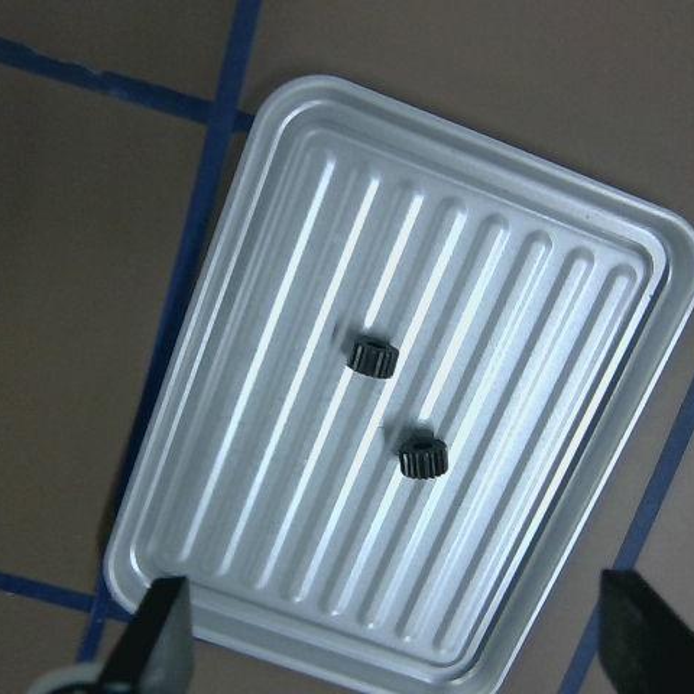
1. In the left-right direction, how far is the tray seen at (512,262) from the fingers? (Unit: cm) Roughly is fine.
6 to the right
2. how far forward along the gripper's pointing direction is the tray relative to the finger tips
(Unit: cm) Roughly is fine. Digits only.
14
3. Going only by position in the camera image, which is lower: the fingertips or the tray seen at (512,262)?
the fingertips
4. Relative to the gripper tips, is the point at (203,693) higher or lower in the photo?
lower
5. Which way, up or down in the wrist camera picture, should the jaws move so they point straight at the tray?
up
